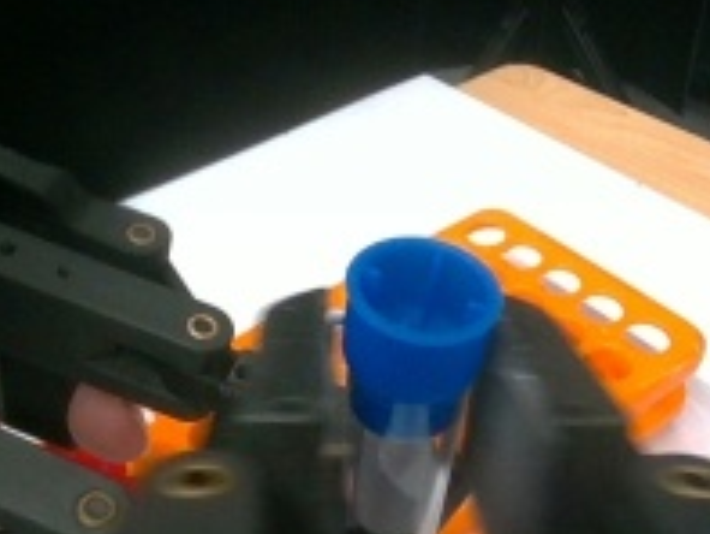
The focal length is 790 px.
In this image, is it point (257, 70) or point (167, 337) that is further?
point (257, 70)

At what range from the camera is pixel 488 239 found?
1.210 feet

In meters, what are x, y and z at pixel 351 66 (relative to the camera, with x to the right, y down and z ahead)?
(-0.008, -0.347, 1.390)

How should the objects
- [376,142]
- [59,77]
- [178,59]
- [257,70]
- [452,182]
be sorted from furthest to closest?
[257,70] → [178,59] → [59,77] → [376,142] → [452,182]

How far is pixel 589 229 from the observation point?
1.443 ft

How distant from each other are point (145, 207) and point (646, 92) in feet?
4.283

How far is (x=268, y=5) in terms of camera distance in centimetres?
119.0

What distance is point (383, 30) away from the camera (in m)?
1.430

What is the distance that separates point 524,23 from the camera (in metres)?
1.542

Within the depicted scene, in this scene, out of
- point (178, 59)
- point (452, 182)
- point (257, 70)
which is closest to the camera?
point (452, 182)

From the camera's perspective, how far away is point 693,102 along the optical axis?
5.046 feet

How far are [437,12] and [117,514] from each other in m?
1.515

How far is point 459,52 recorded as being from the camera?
1.594 meters

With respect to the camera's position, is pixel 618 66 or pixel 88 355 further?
pixel 618 66

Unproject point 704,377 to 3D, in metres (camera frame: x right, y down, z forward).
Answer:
(0.155, 0.049, 0.351)

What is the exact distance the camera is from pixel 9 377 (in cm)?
14.9

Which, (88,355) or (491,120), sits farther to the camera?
(491,120)

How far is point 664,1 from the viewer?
1452mm

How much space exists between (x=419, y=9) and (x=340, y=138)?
1041mm

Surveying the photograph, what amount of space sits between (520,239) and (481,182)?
131 millimetres

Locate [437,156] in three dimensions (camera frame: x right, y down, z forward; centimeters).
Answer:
(5.3, -7.0, 51.1)

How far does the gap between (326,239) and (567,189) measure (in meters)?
0.147

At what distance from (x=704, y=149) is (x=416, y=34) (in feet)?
3.479
